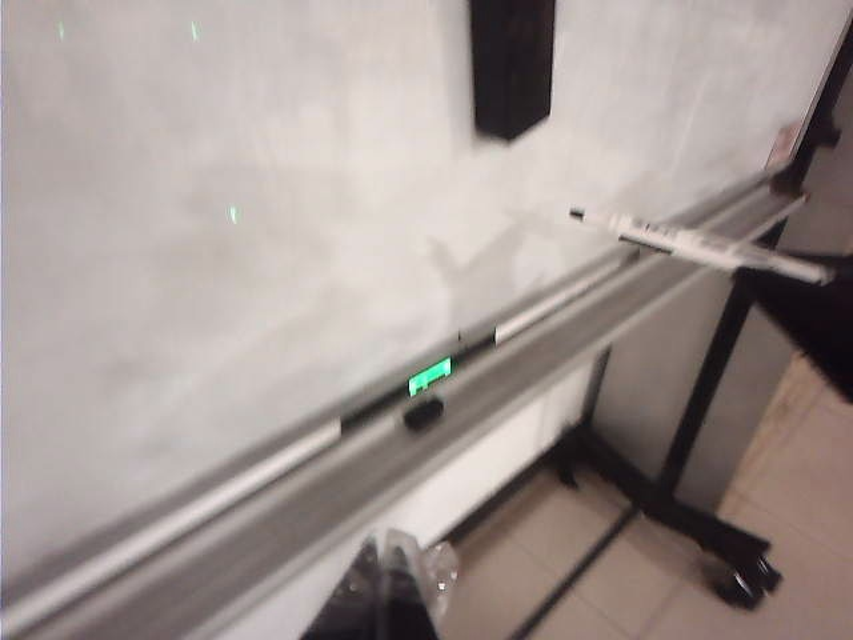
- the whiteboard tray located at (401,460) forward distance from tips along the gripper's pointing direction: 11.1 inches
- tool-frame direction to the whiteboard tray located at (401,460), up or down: down
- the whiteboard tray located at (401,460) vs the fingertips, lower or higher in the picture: higher
